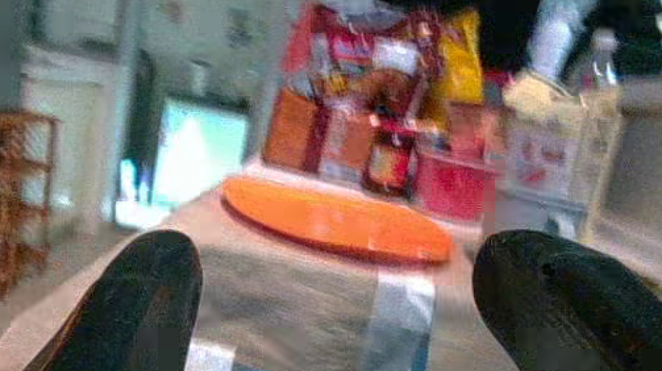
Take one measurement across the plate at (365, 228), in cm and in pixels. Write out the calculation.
Real span ~ 21.6 cm
Endpoints: (220, 192), (453, 250)
Span in the image = sqrt((453 - 220)**2 + (250 - 192)**2) = 240 px
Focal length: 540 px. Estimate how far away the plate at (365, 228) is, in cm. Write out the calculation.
Depth = focal length * real span / span in the image = 540 * 21.6 / 240 = 48.6 cm
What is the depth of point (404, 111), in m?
0.784
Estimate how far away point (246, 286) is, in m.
0.401
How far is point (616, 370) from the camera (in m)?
0.064
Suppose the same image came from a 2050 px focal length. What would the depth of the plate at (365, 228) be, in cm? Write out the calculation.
Depth = focal length * real span / span in the image = 2050 * 21.6 / 240 = 184.5 cm
